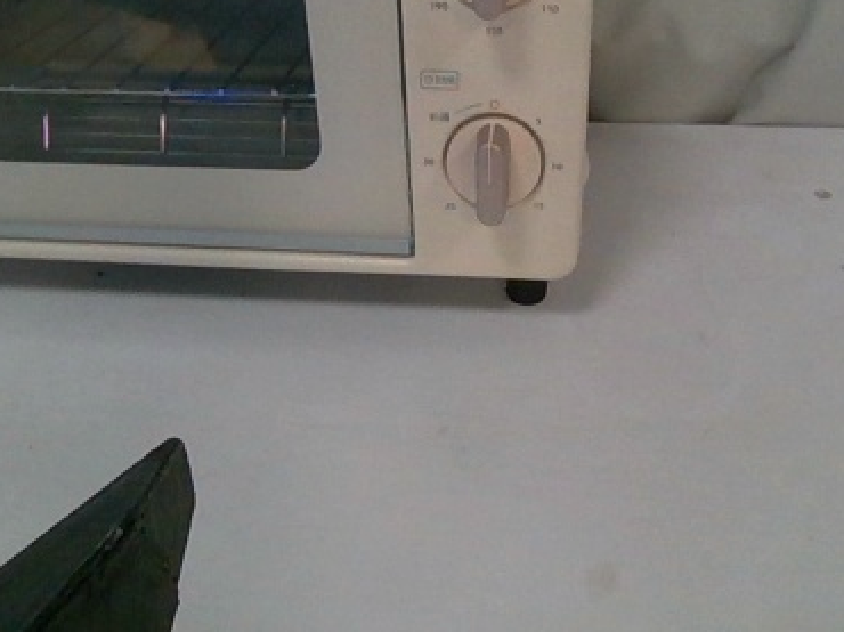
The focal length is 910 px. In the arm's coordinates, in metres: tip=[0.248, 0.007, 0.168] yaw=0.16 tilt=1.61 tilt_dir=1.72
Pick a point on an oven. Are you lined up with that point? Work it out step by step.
Oven: pixel (85, 215)
Where the gripper would land if it went straight down: below the image
Offset right in the image ≈ -0.166 m
Offset up in the image ≈ 0.253 m
Image right, in the arm's axes = (cos(yaw), sin(yaw)) = (cos(0.16), sin(0.16)) = (0.987, 0.159)
Image up, in the arm's axes = (-sin(yaw), cos(yaw)) = (-0.159, 0.987)
Move = offset right × image right + offset up × image up = -0.166 × (0.987, 0.159) + 0.253 × (-0.159, 0.987) = (-0.204, 0.223) m
Target = tip + move = (0.248, 0.007) + (-0.204, 0.223) = (0.044, 0.230) m
Distance to move = √((-0.204)² + 0.223²) = 0.302 m
Lined up (within 0.02 m)? 0.302 ≥ 0.02, so no
